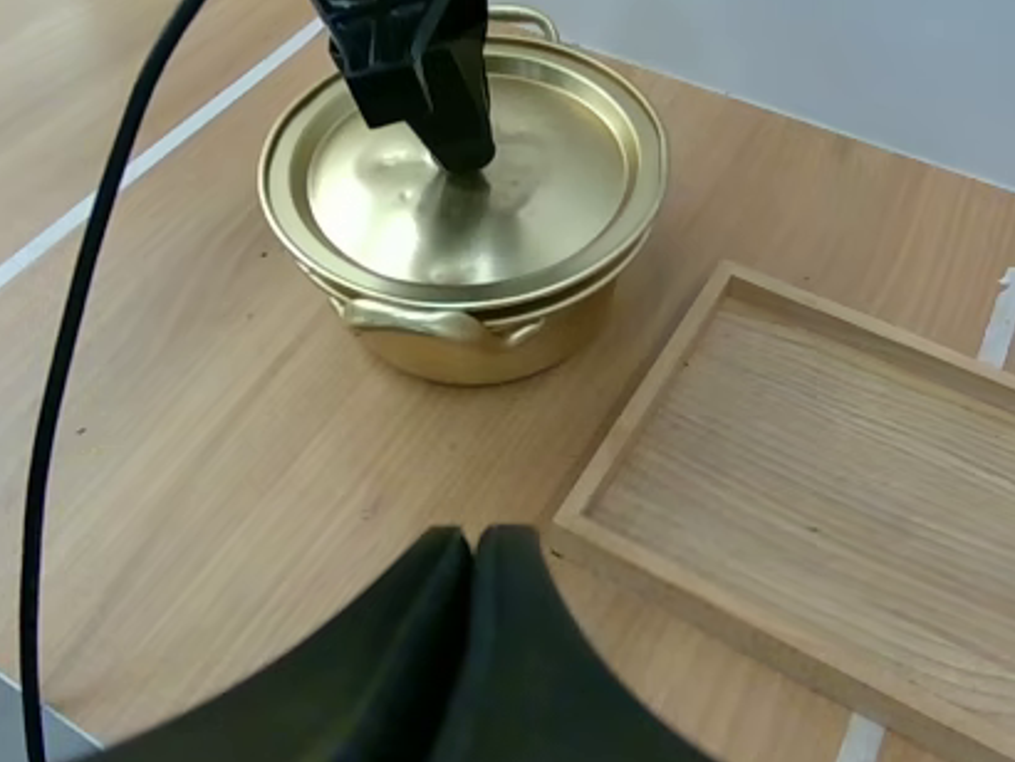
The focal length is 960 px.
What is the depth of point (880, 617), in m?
0.357
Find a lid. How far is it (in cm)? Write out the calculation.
Location: (389, 228)
Opposite edges: (274, 230), (663, 130)
Span in pixels = √((663 - 274)² + (230 - 130)²) = 402 px
Physical span ≈ 17.4 cm
Distance from the camera = focal length × physical span / span in pixels = 960 × 17.4 / 402 = 41.6 cm
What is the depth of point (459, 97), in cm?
34.7
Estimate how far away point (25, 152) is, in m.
0.537
